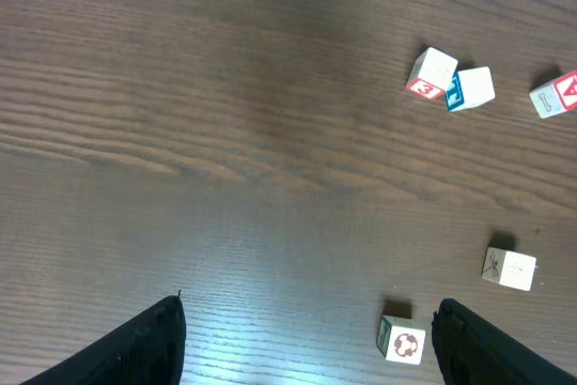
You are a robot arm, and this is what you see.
The TCP must translate sideways to align with the soccer-ball block @ (401, 335), by 3.0 in to the right.
Along the gripper's pointing direction, the soccer-ball block @ (401, 335) lies ahead of the fingertips by 5.4 in.
To line the gripper up with the soccer-ball block @ (401, 335) in its own frame, it must move 6.4 in down.
